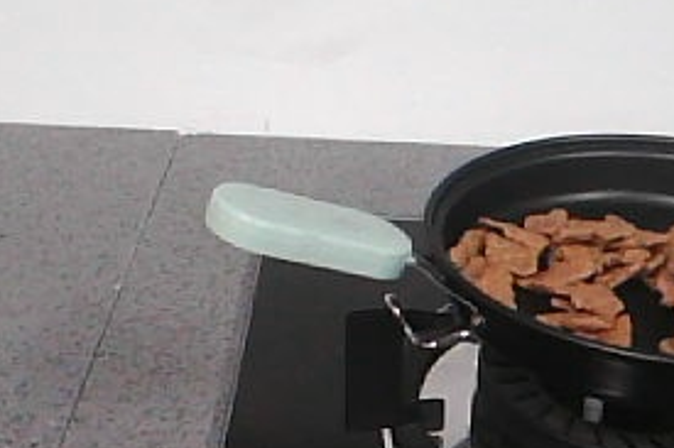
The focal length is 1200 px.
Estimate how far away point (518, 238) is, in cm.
43.6
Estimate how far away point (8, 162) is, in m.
0.644
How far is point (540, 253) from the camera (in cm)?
43.2
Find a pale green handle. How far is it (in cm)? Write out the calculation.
Position in the image: (278, 224)
Opposite edges: (210, 207), (409, 257)
Apparent size = sqrt((409 - 210)^2 + (257 - 207)^2) = 205 px
True size ≈ 6.3 cm
Distance from the camera = focal length * true size / apparent size = 1200 * 6.3 / 205 = 36.9 cm
